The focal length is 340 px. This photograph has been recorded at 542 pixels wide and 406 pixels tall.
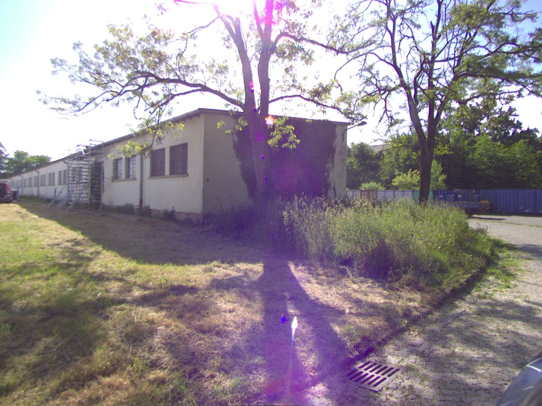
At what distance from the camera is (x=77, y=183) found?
2582 centimetres

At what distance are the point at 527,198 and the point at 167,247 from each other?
38.0 m

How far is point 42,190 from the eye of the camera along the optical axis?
4195 centimetres

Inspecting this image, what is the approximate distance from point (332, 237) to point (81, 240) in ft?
22.1

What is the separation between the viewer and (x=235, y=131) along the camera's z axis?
14.5 meters

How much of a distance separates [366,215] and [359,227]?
1759 mm

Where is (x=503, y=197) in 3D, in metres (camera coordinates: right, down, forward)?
(24.22, -0.59, 35.38)

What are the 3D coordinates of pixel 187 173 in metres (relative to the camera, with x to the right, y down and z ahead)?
(-3.57, -1.23, 14.31)

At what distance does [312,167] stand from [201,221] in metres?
7.21

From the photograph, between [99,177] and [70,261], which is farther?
[99,177]

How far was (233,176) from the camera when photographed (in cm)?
1446

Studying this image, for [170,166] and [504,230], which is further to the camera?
[504,230]

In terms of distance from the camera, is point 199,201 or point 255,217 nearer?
point 255,217

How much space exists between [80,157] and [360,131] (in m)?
21.5

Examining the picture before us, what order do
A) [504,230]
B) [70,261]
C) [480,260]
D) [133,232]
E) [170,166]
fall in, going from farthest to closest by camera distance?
[504,230] > [170,166] > [133,232] > [480,260] > [70,261]

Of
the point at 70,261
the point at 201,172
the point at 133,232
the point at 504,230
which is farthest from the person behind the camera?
the point at 504,230

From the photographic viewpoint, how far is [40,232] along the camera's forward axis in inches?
404

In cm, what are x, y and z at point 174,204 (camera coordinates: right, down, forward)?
(-437, 8, 1524)

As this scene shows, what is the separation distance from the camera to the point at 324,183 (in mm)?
18542

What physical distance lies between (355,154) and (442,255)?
6316 cm

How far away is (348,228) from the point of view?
27.5 feet

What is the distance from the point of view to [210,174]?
1366 cm

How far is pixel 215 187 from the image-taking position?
45.5 ft
